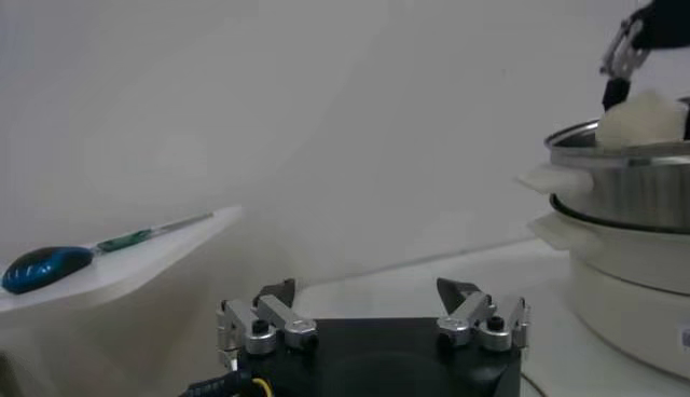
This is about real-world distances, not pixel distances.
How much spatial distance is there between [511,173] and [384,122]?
0.257 metres

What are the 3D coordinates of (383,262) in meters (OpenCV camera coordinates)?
(0.071, 0.123, 0.719)

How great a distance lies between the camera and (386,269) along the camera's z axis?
0.719 m

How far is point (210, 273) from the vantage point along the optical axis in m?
0.753

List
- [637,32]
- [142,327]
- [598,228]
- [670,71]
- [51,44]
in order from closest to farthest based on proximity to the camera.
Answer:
1. [598,228]
2. [637,32]
3. [670,71]
4. [51,44]
5. [142,327]

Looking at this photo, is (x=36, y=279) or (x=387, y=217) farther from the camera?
(x=387, y=217)

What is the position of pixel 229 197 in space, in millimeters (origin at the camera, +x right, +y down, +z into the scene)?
(-237, -8, 703)

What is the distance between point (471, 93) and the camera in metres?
0.632

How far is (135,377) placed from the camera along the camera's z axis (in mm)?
848

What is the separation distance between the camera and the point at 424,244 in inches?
27.68

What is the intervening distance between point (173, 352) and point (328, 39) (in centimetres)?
76.3

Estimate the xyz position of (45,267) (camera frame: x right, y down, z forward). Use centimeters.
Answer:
(-33.6, 7.2, 38.9)

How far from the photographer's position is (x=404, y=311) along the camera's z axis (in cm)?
54.7

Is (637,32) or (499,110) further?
(499,110)

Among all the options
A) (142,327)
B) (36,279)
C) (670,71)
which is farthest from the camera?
(142,327)

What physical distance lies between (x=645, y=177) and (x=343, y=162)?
46.8cm

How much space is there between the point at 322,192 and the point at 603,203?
18.35 inches

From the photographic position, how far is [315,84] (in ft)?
2.106

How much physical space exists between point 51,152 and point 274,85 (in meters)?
0.474

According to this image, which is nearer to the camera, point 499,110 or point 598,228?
point 598,228

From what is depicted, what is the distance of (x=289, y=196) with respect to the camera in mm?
696

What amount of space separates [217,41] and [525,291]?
65.8 cm

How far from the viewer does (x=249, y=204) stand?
0.705m
